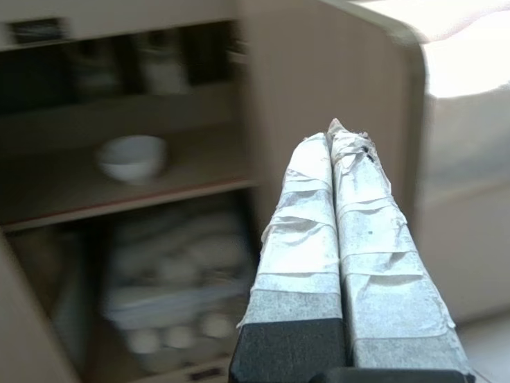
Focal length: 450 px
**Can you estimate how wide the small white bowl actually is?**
12.0 centimeters

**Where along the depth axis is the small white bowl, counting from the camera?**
86.2 centimeters

